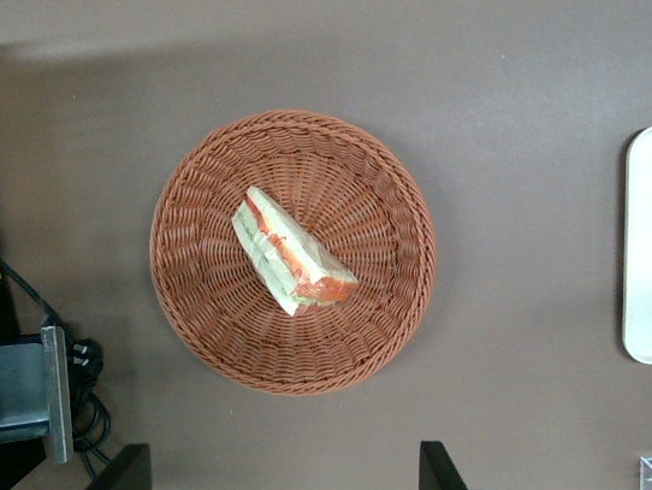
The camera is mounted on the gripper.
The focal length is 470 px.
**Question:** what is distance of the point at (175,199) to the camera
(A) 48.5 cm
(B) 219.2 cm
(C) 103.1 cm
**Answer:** (A)

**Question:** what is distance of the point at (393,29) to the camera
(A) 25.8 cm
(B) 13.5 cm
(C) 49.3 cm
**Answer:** (C)

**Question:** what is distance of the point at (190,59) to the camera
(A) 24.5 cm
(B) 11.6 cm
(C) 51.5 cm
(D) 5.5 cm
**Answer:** (C)

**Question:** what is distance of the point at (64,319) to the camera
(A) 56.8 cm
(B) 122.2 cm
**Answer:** (A)

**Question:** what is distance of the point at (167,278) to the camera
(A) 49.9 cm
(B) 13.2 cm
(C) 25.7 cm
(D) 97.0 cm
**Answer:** (A)

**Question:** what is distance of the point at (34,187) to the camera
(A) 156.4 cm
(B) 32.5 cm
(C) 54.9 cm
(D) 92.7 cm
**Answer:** (C)

